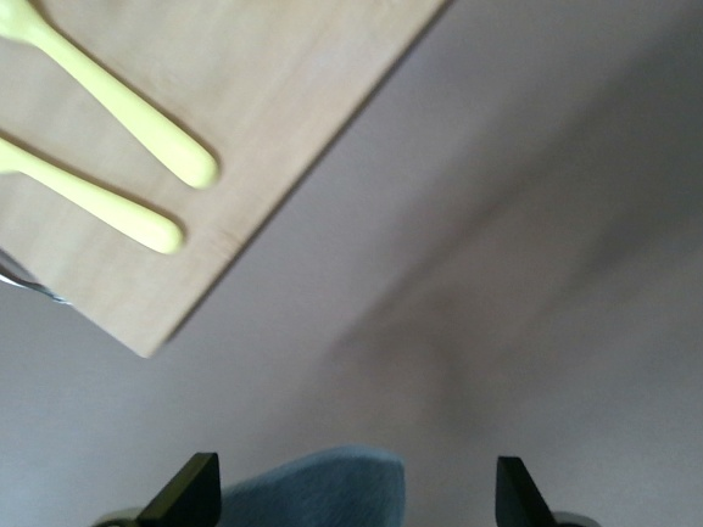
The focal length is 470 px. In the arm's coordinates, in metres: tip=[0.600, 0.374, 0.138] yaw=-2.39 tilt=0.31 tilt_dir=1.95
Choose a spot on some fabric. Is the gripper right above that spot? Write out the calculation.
Fabric: at (318, 520)
Going straight down, the gripper lands at: (399, 300)
Offset right in the picture ≈ -0.016 m
Offset up in the picture ≈ -0.023 m
Picture right, in the arm's axes = (cos(yaw), sin(yaw)) = (cos(-2.39), sin(-2.39)) = (-0.731, -0.683)
Picture up, in the arm's axes = (-sin(yaw), cos(yaw)) = (0.683, -0.731)
Move = offset right × picture right + offset up × picture up = -0.016 × (-0.731, -0.683) + (-0.023) × (0.683, -0.731) = (-0.004, 0.028) m
New position = tip + move = (0.600, 0.374) + (-0.004, 0.028) = (0.596, 0.402) m
Length of the move = √((-0.004)² + 0.028²) = 0.028 m
Lined up (within 0.02 m)? 0.028 ≥ 0.02, so no
